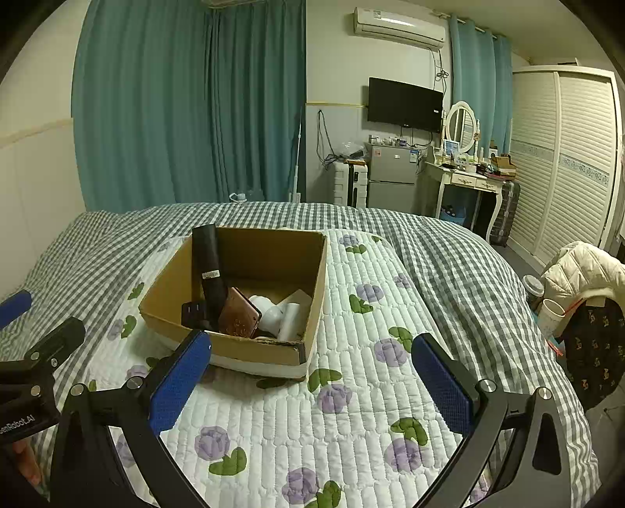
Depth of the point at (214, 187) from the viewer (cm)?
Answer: 219 cm
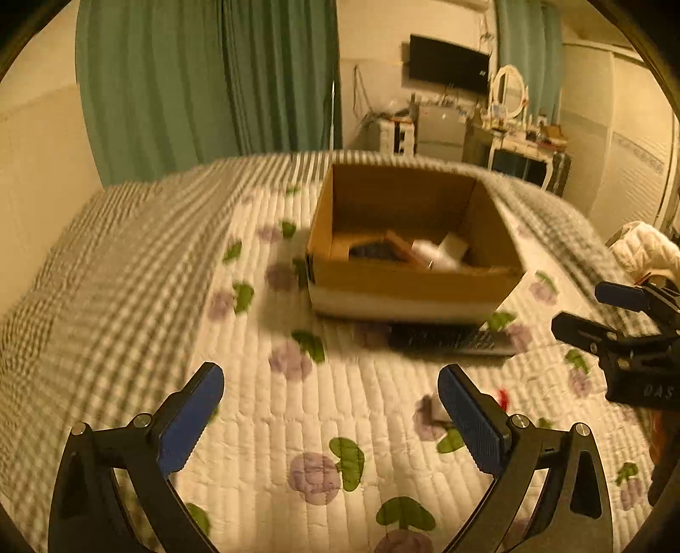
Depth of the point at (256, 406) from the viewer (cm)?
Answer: 21 cm
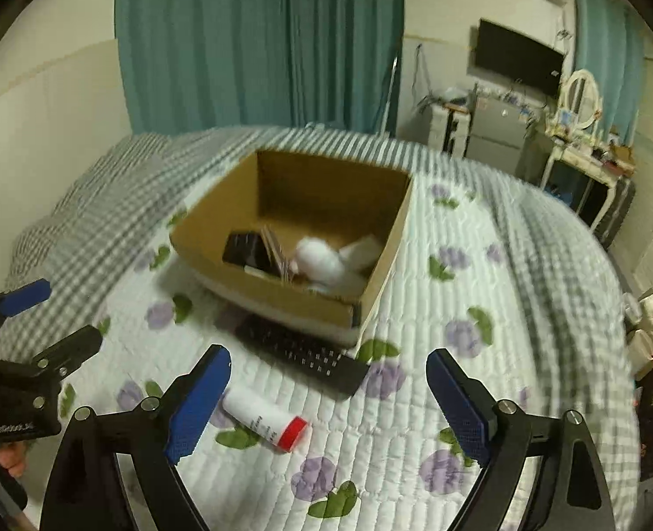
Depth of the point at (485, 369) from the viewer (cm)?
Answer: 23 cm
